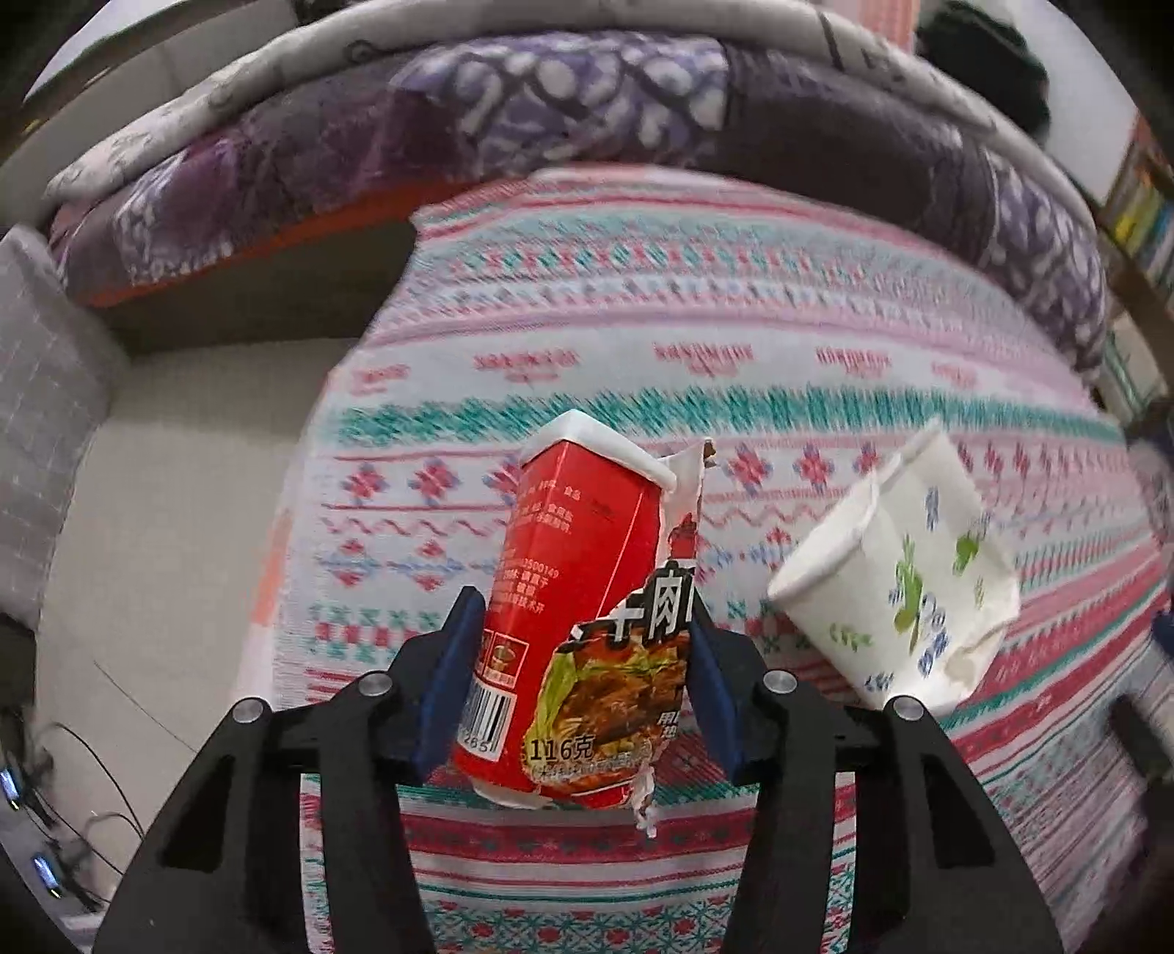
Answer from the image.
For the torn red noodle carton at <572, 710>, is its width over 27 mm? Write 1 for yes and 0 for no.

1

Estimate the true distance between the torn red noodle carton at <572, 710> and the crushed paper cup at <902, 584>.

about 102 mm

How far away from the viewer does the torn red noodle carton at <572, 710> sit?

about 90 mm

